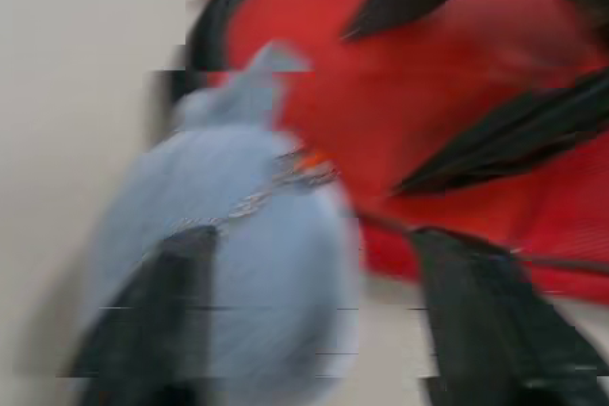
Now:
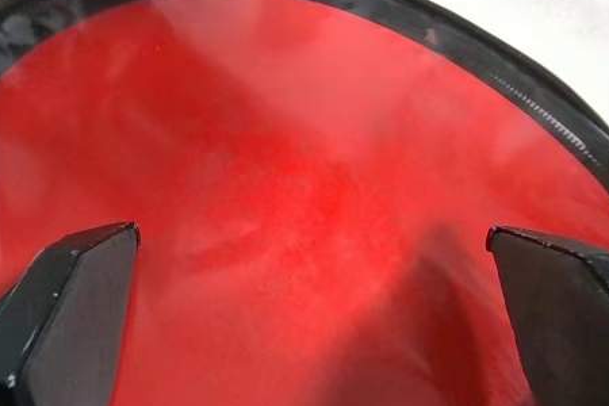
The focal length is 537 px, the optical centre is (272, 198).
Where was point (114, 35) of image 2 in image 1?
[281, 19]
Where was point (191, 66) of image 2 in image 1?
[335, 22]
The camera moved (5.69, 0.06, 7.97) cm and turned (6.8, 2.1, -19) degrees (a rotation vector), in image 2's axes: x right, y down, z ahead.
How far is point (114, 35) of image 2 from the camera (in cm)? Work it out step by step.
In image 1: (281, 19)
Lens distortion: small
Without the rotation = (281, 19) rotated by (-6.8, -2.1, 19) degrees = (307, 96)
Parallax in x = 307 - 114 = 193 px
Pixels from centre = 307 - 272 = 35 px
Depth = (focal length * move right - pixels from centre * move ahead) / parallax = (537 * 5.69 - 35 * 7.97) / 193 = (3055.53 - 278.95) / 193 = 2776.58 / 193 = 14.4 cm
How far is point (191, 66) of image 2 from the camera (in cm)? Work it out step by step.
In image 1: (335, 22)
Lens distortion: small
Without the rotation = (335, 22) rotated by (-6.8, -2.1, 19) degrees = (356, 115)
Parallax in x = 356 - 191 = 165 px
Pixels from centre = 356 - 272 = 84 px
Depth = (focal length * move right - pixels from centre * move ahead) / parallax = (537 * 5.69 - 84 * 7.97) / 165 = (3055.53 - 669.48) / 165 = 2386.05 / 165 = 14.5 cm
